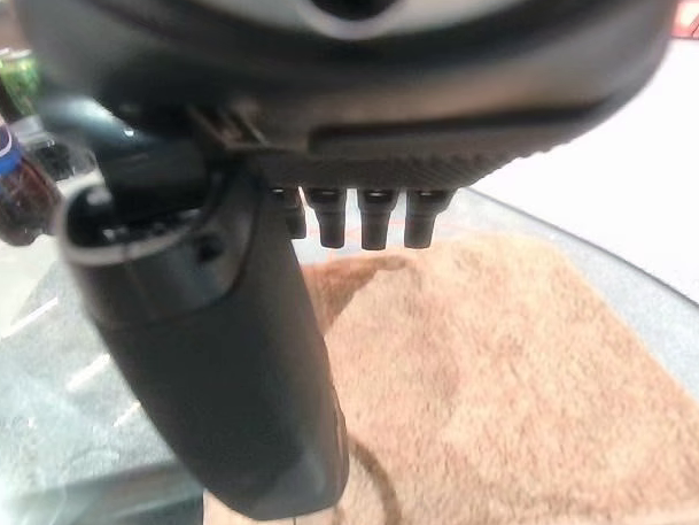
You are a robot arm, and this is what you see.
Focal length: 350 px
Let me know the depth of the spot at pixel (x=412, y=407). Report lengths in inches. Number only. 7.2
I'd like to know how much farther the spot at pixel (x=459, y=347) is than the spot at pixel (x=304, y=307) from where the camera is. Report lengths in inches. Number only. 5.4
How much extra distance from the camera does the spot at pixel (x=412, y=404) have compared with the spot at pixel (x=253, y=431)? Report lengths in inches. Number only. 4.7
